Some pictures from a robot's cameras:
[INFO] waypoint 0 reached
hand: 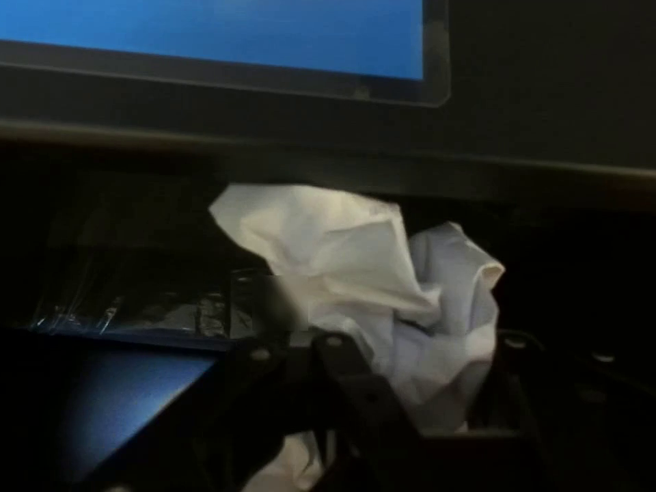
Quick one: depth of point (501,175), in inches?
4.9
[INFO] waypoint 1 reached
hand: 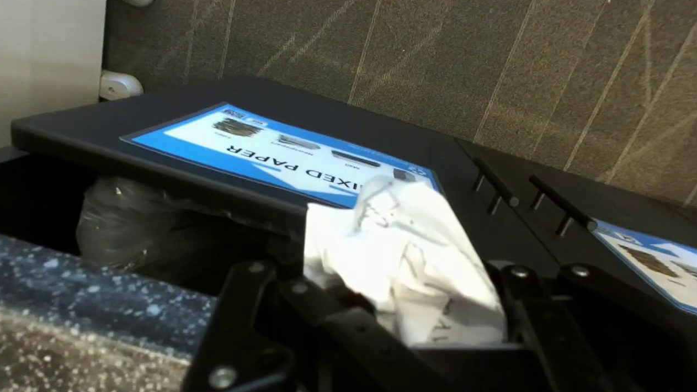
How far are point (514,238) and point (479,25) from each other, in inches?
25.0
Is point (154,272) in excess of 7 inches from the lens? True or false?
True
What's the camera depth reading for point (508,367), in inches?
3.5
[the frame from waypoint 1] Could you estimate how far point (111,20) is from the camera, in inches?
36.3
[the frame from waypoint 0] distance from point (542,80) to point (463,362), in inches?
3.0
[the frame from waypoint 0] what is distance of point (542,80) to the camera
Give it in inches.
5.1
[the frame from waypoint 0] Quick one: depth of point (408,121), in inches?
4.8
